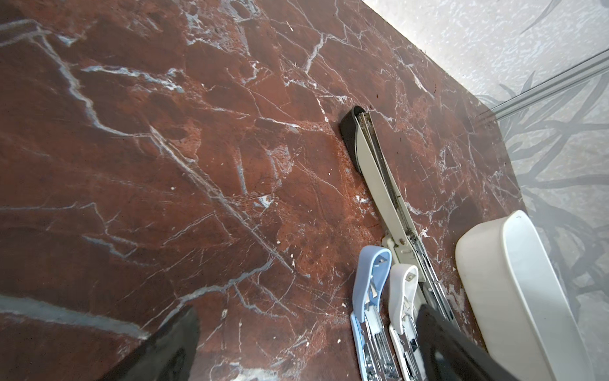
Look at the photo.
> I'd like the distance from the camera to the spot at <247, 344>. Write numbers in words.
one hundred forty-six millimetres
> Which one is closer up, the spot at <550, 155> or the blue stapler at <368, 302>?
the blue stapler at <368, 302>
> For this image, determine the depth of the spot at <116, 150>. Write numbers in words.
one hundred thirty-eight millimetres
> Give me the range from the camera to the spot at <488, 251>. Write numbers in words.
two hundred seventy millimetres
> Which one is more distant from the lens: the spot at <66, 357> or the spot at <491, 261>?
the spot at <491, 261>
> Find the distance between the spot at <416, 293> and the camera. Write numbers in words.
two hundred thirty-two millimetres
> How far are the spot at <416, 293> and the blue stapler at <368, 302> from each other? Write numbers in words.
eighty-five millimetres
